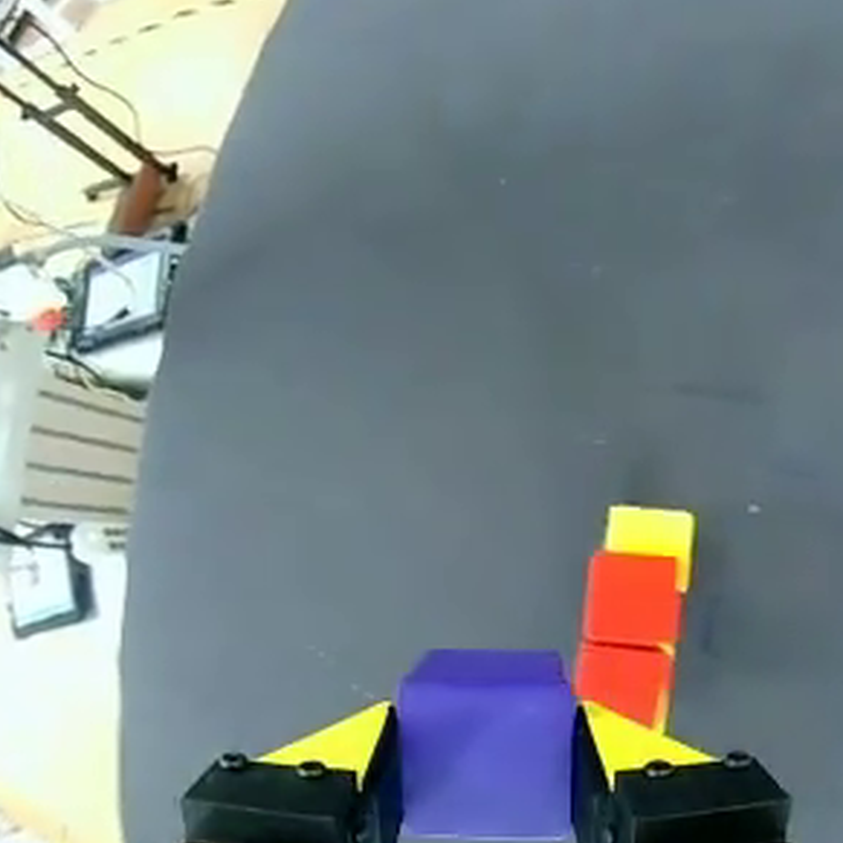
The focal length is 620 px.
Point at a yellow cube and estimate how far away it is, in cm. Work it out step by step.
Position in the image: (635, 525)
Opposite edges: (607, 541), (690, 551)
Apparent span = √((690 - 607)² + (551 - 541)²) = 84 px
True span ≈ 3.2 cm
Depth = focal length · true span / apparent span = 620 · 3.2 / 84 = 23.6 cm
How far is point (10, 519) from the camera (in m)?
0.469
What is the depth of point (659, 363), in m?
0.320
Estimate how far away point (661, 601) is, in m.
0.194
